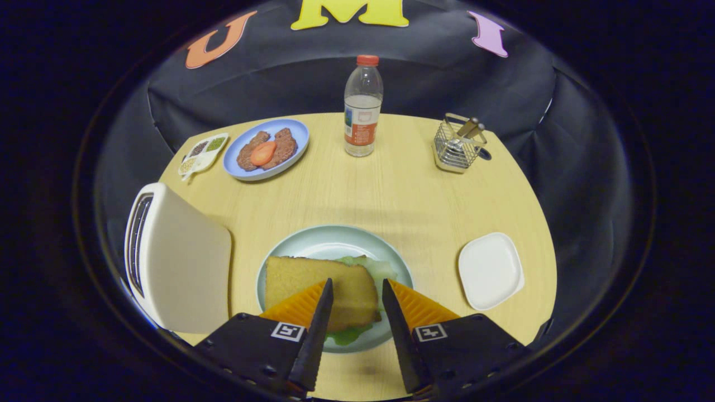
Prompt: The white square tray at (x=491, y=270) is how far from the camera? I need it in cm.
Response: 23 centimeters

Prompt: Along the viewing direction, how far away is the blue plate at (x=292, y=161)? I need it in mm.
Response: 313 millimeters

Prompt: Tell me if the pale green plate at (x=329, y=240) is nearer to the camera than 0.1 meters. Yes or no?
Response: no

